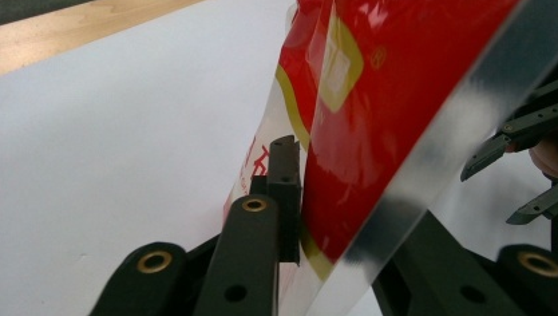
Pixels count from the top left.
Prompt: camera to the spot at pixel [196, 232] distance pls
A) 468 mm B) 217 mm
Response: B) 217 mm

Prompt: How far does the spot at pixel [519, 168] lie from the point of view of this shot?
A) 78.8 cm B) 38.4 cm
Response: B) 38.4 cm

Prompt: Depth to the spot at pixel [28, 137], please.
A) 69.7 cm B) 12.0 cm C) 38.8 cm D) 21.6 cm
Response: D) 21.6 cm

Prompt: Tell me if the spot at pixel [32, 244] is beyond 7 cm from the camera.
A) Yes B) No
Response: A) Yes

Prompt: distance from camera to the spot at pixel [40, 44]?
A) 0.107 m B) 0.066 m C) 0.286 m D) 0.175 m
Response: C) 0.286 m

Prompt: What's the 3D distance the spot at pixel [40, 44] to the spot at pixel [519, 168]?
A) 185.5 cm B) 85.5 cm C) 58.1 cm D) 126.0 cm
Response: C) 58.1 cm

